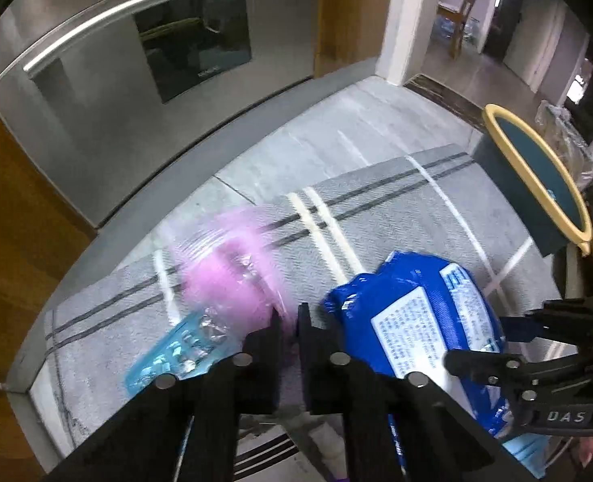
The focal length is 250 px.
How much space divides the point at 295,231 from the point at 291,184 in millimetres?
339

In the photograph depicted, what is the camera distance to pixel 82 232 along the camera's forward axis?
11.51 inches

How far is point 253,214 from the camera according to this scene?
18.8cm

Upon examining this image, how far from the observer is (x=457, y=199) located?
203 millimetres

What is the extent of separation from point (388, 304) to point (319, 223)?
84mm

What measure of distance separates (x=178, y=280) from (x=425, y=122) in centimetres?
81.3

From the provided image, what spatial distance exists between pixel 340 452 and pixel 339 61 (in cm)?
79.7

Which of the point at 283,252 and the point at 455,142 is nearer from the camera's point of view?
the point at 283,252

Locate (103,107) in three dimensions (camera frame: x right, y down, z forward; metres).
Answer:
(-0.252, -0.182, 0.219)

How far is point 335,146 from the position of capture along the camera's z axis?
0.564 meters

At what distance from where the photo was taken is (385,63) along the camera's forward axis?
2.389ft

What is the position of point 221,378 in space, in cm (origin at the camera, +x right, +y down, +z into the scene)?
(-2.3, 4.2, 6.5)

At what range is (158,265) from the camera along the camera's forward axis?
0.547ft

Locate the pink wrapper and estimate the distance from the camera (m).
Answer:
(231, 270), 0.164 m

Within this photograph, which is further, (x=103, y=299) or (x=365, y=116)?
(x=365, y=116)

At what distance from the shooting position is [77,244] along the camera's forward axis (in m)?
0.290

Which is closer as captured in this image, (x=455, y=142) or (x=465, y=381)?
(x=465, y=381)

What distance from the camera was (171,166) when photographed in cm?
39.9
